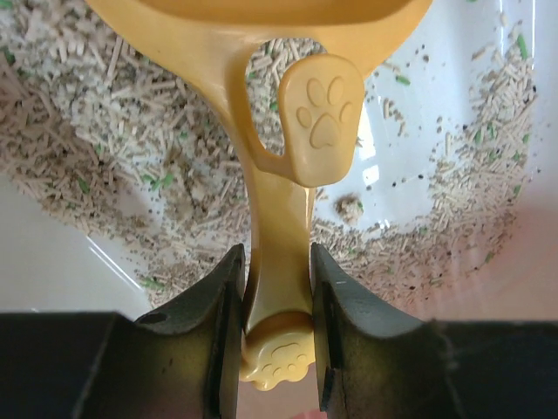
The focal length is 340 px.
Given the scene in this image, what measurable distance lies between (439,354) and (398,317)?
0.130 ft

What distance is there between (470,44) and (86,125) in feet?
0.545

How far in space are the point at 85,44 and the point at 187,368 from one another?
0.117 metres

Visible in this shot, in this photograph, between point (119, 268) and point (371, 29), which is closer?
point (371, 29)

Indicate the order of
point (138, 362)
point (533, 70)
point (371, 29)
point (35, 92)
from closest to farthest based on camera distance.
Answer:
1. point (138, 362)
2. point (371, 29)
3. point (35, 92)
4. point (533, 70)

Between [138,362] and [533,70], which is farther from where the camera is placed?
[533,70]

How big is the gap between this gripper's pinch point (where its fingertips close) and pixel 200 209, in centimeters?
5.0

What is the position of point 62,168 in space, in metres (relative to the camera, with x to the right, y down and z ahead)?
(-0.099, -0.018, 0.150)

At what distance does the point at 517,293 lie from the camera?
0.215 m

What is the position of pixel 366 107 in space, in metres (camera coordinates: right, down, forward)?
(0.038, -0.048, 0.158)

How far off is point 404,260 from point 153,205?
0.151 meters

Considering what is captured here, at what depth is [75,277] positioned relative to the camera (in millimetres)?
182

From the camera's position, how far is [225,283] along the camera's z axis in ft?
0.335

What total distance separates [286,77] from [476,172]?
0.480 ft

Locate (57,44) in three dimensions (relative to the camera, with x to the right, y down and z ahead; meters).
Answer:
(-0.079, -0.058, 0.118)

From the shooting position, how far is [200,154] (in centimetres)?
15.2

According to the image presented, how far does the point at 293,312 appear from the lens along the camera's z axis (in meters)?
0.130

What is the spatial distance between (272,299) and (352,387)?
0.185 ft

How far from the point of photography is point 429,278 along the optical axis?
226mm

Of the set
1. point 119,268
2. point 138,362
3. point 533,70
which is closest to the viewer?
point 138,362

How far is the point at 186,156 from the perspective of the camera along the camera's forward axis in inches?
6.00

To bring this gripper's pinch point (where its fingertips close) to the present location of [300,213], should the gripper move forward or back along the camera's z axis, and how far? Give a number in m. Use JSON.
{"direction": "back", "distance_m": 0.039}

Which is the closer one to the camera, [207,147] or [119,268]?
[207,147]

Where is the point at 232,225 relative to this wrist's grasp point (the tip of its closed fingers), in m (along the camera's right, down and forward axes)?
(-0.026, -0.011, 0.034)

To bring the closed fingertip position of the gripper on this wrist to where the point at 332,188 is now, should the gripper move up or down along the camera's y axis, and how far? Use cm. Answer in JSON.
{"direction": "up", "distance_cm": 3.1}

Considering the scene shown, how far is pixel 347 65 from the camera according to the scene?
0.273 feet

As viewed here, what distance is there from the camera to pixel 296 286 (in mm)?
125
